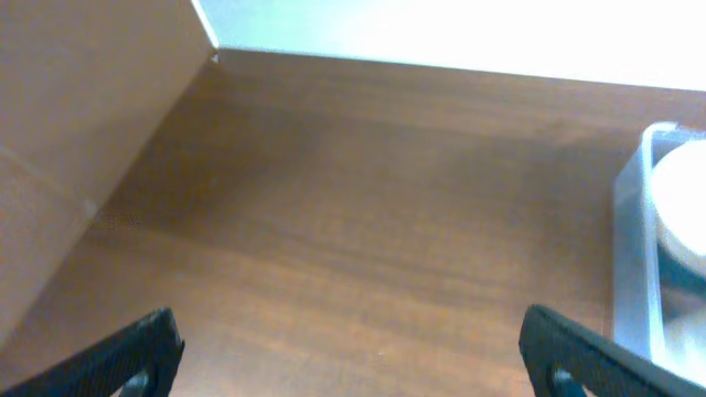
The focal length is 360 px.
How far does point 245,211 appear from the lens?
53.0 centimetres

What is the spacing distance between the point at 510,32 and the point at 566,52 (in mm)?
96

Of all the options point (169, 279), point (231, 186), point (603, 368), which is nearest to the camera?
point (603, 368)

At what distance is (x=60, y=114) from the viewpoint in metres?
0.480

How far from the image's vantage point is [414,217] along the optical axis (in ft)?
1.609

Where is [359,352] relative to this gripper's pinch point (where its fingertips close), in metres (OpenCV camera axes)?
(0.006, 0.142, 0.314)

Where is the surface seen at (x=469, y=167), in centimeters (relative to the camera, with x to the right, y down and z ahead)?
(16.7, -4.7, 52.3)

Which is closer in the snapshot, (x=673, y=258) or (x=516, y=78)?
(x=673, y=258)

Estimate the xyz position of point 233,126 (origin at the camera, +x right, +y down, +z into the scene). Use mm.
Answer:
(-213, -128, 627)

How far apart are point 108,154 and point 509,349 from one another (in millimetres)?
630

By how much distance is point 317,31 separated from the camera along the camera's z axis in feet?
2.159

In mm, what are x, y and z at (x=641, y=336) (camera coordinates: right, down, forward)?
(259, 125, 320)

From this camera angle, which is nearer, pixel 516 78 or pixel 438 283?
pixel 438 283

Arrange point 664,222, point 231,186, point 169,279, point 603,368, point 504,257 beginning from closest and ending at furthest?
point 603,368 → point 664,222 → point 504,257 → point 169,279 → point 231,186

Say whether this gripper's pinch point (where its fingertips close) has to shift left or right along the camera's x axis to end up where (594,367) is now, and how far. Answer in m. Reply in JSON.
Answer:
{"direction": "right", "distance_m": 0.047}

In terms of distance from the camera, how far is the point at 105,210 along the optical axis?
563 mm

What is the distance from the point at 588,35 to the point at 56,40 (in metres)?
0.743

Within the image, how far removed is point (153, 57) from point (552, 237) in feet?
2.229

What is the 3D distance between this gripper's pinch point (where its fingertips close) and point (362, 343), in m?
0.345

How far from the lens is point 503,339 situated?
1.304 ft

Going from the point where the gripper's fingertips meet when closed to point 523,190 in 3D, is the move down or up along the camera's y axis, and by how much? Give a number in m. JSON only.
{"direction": "up", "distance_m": 0.046}

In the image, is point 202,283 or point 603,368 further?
point 202,283

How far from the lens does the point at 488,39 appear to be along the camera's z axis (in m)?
0.582

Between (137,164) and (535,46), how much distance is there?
0.686m

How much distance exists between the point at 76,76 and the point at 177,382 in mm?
430

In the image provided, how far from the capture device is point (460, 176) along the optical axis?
516 millimetres

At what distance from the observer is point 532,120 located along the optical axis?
552mm
